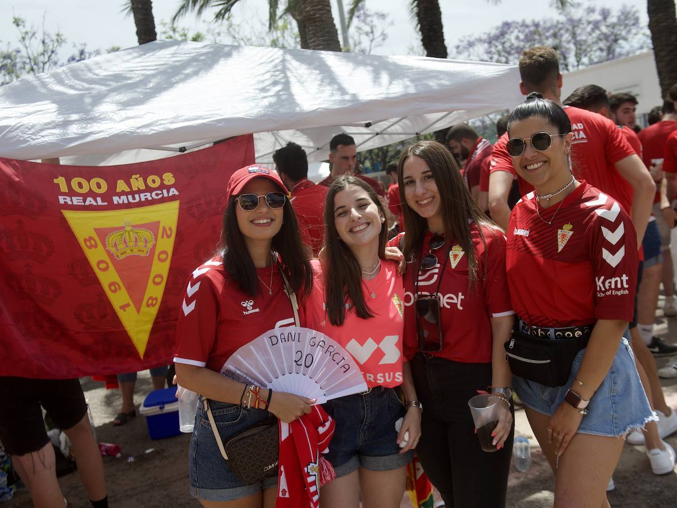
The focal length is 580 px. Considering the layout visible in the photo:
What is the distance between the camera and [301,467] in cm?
225

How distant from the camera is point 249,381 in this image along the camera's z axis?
7.69ft

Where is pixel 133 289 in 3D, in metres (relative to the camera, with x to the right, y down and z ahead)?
(-1.36, 0.24, 3.81)

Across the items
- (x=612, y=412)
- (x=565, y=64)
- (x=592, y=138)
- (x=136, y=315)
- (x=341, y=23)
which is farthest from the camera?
(x=565, y=64)

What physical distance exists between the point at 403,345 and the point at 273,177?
95 cm

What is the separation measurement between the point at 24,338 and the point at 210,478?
1.85 m

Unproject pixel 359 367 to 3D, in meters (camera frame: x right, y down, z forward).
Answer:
(0.09, 0.48, 2.42)

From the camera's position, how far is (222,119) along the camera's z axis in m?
3.80

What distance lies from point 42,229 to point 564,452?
10.5ft

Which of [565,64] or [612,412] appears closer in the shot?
[612,412]

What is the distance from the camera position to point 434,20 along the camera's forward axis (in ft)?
29.2

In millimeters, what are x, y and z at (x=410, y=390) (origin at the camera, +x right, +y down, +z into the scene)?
(316, 604, 2541)

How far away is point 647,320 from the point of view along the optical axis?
5363mm

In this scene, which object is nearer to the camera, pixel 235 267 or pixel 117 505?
pixel 235 267

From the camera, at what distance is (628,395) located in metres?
2.14

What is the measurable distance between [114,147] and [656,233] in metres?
4.44

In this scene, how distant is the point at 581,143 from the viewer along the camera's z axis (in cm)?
324

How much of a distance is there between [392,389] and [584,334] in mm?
835

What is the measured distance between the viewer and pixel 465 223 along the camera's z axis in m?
2.52

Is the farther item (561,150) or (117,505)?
(117,505)

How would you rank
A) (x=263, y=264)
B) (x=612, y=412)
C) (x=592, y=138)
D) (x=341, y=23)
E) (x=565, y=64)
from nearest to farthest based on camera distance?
(x=612, y=412) < (x=263, y=264) < (x=592, y=138) < (x=341, y=23) < (x=565, y=64)

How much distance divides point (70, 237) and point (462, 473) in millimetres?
2750

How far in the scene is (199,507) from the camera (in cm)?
403
